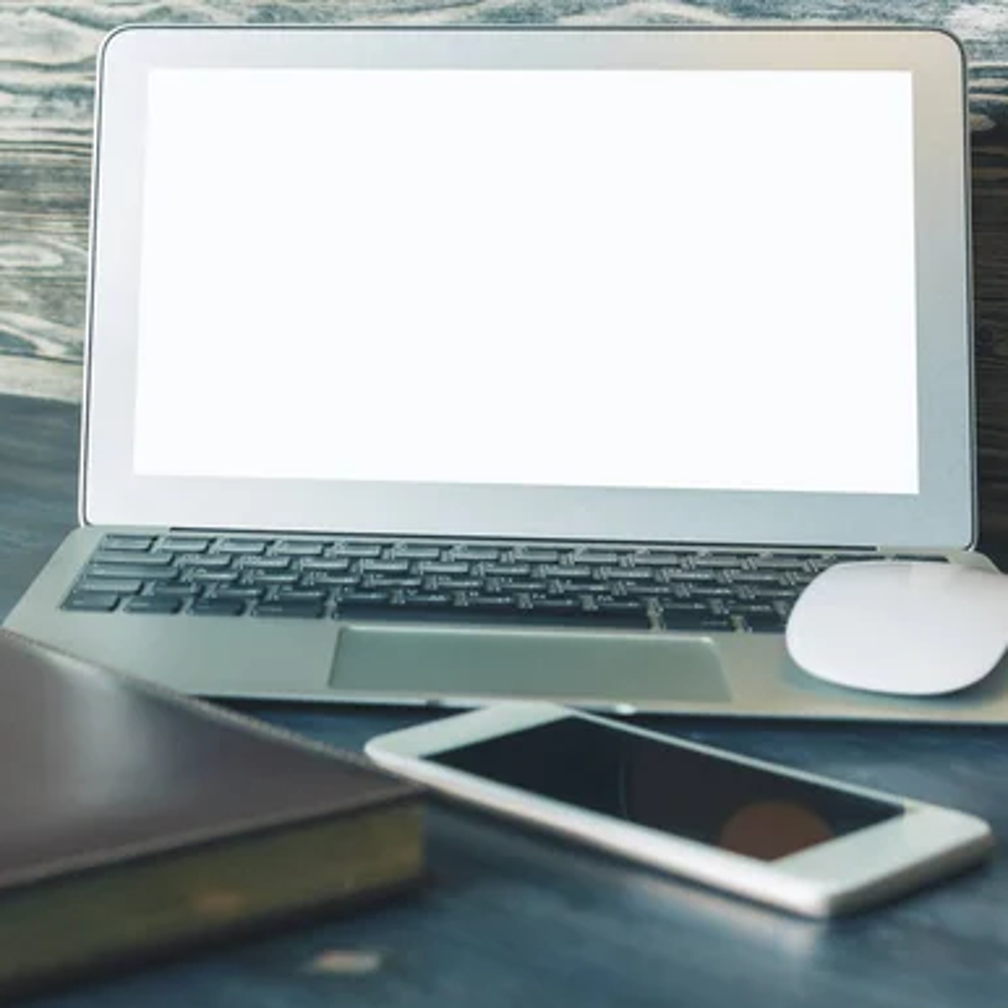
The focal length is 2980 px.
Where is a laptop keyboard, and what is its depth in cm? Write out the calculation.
Position in the image: (455, 581)
Opposite edges: (79, 581), (941, 557)
Span in pixels = √((941 - 79)² + (581 - 557)²) = 862 px
Actual span ≈ 28.1 cm
Depth = focal length × actual span / span in pixels = 2980 × 28.1 / 862 = 97.1 cm
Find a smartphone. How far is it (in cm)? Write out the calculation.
Position in the image: (690, 808)
Opposite edges: (372, 740), (977, 860)
Span in pixels = √((977 - 372)² + (860 - 740)²) = 617 px
Actual span ≈ 16.2 cm
Depth = focal length × actual span / span in pixels = 2980 × 16.2 / 617 = 78.2 cm
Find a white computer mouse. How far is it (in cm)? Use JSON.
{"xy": [907, 625], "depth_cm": 88.2}
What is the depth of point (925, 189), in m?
1.038
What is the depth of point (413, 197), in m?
1.065
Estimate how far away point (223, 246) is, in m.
1.069
